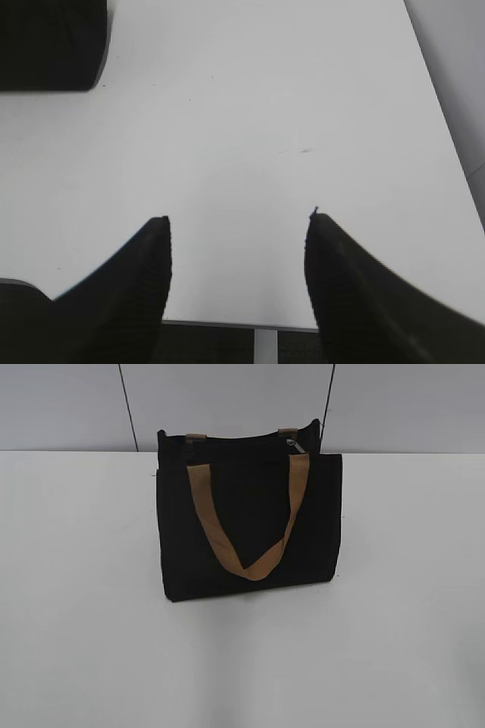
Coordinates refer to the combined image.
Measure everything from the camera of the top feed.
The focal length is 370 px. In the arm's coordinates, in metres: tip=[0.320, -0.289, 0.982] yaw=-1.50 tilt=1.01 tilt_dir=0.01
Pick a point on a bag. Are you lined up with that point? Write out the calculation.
Bag: pixel (49, 42)
Where the gripper would land, going straight down: (210, 343)
Error right in the image ≈ -0.165 m
Error up in the image ≈ 0.256 m
Image right, in the arm's axes = (cos(yaw), sin(yaw)) = (cos(-1.50), sin(-1.50)) = (0.071, -0.997)
Image up, in the arm's axes = (-sin(yaw), cos(yaw)) = (0.997, 0.071)
Move = error right × image right + error up × image up = -0.165 × (0.071, -0.997) + 0.256 × (0.997, 0.071) = (0.244, 0.183) m
Target = tip + move = (0.320, -0.289) + (0.244, 0.183) = (0.564, -0.106) m
Distance to move = √(0.244² + 0.183²) = 0.305 m
Lined up (within 0.02 m)? 0.305 ≥ 0.02, so no
